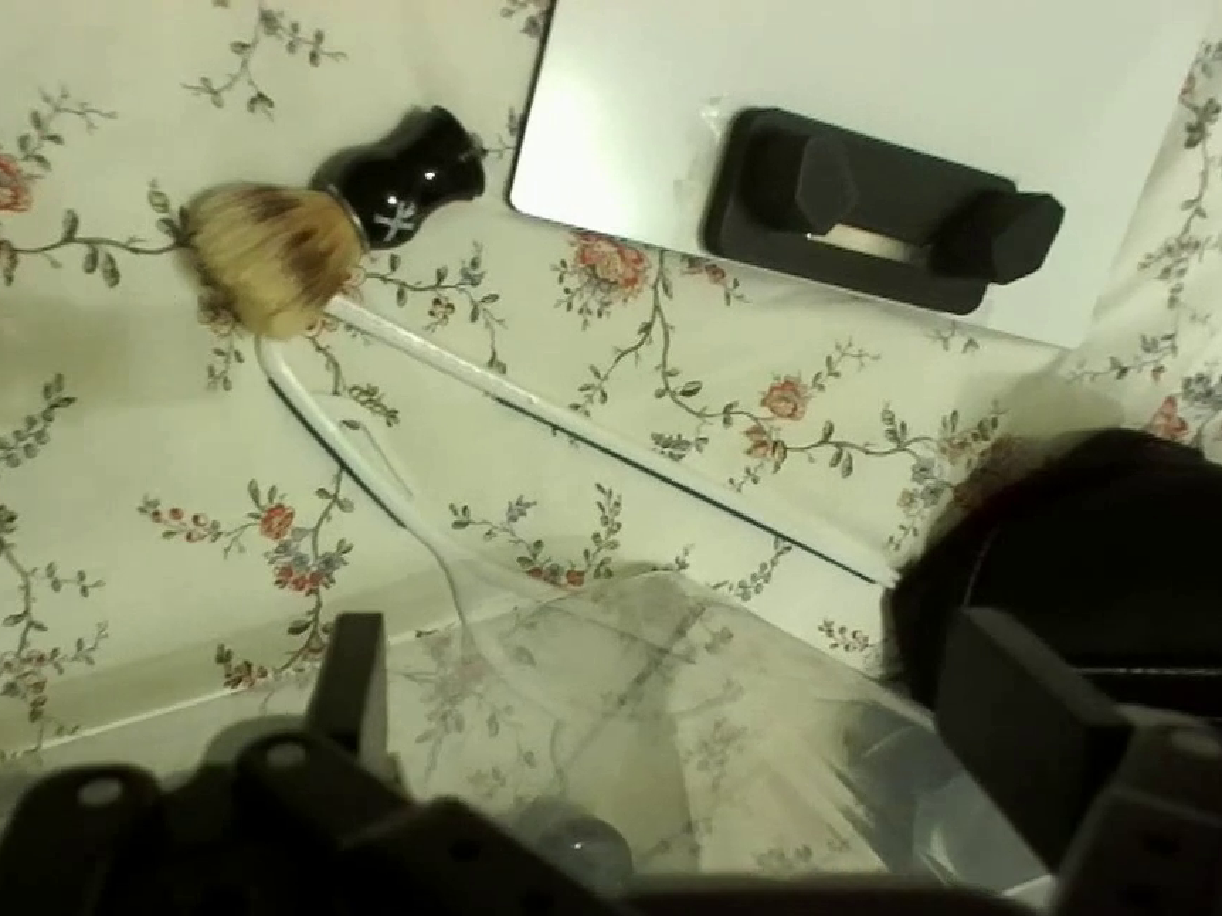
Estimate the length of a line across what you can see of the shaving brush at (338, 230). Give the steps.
Actual span ≈ 11.0 cm
Edge pixels: (209, 280), (484, 174)
Span in pixels = √((484 − 209)² + (280 − 174)²) = 295 px
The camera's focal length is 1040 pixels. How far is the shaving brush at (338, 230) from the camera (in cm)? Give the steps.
Depth = focal length × actual span ÷ span in pixels = 1040 × 11.0 ÷ 295 = 38.8 cm
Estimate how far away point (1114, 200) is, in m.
0.49
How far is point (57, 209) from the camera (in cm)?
37.4
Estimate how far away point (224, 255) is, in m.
0.37
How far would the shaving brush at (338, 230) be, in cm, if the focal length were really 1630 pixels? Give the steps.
Depth = focal length × actual span ÷ span in pixels = 1630 × 11.0 ÷ 295 = 60.8 cm
